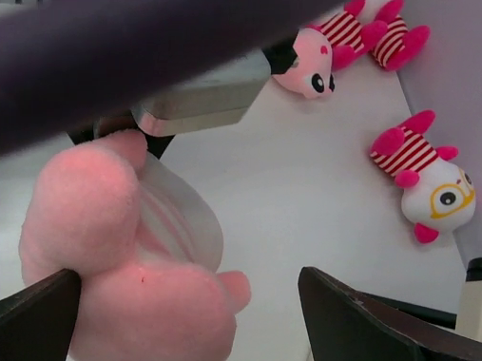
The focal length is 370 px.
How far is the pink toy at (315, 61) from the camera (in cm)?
53.3
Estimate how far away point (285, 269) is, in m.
0.518
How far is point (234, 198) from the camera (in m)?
0.527
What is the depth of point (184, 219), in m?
0.201
